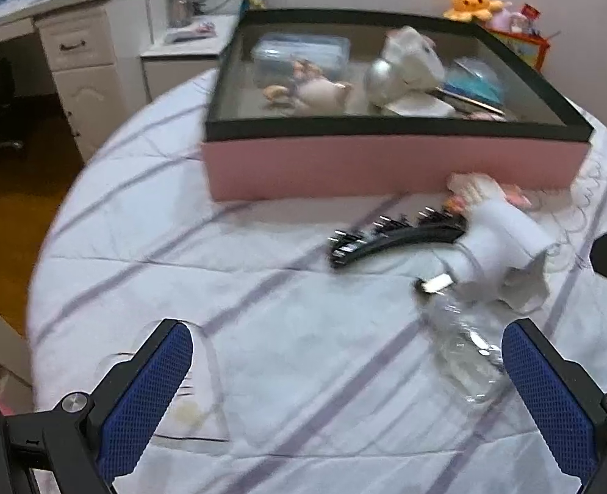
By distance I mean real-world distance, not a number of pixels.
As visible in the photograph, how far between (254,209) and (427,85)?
16.8cm

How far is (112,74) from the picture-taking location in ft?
3.226

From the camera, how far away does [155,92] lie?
1.185 m

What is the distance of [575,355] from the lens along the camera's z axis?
0.528 ft

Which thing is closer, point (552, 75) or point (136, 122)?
point (136, 122)

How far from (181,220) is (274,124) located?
0.267 ft

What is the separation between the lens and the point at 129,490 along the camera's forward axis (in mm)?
127

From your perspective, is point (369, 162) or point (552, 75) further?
point (552, 75)

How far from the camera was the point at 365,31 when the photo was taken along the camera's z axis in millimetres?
362

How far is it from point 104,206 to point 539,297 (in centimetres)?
28.2

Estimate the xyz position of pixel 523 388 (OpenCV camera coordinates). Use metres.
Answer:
(0.060, 0.042, 0.088)

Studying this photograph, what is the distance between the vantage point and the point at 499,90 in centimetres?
32.5

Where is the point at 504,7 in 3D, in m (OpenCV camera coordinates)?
(0.673, -0.816, 0.959)

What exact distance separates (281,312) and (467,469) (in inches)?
4.59

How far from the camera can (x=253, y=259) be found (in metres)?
0.207

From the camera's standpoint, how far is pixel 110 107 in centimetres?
108.2

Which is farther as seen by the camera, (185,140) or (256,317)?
(185,140)

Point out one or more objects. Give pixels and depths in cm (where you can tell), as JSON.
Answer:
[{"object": "clear glass container", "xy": [466, 350]}, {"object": "pink box", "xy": [396, 173], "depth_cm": 23.0}, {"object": "clear lidded tub", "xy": [301, 57]}, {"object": "black comb", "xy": [396, 240], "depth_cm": 20.9}, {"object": "striped bed cover", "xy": [292, 423], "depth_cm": 15.1}]
